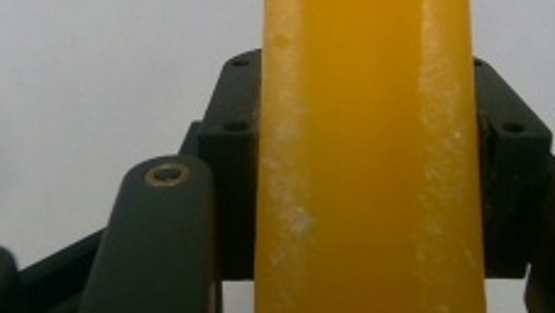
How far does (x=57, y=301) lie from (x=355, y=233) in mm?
40

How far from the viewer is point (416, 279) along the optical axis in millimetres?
74

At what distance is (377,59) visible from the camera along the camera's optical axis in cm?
7.9

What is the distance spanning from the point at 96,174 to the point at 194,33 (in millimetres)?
67

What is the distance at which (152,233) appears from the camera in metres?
0.07

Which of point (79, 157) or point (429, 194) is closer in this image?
point (429, 194)

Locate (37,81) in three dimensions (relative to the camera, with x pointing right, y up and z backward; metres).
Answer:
(-0.092, 0.029, -0.210)

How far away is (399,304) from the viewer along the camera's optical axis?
0.07 metres

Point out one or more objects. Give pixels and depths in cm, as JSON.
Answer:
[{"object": "block", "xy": [367, 116], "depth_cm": 7.8}]

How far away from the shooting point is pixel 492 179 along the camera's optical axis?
80mm

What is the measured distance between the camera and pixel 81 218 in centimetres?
20.2

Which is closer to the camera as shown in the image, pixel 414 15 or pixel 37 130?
pixel 414 15

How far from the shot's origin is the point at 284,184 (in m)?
0.08

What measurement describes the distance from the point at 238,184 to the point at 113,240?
0.93 inches

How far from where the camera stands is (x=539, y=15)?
8.84 inches

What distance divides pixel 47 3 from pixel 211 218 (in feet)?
0.59

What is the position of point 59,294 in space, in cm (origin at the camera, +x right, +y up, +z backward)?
(-2.8, -1.8, -7.3)
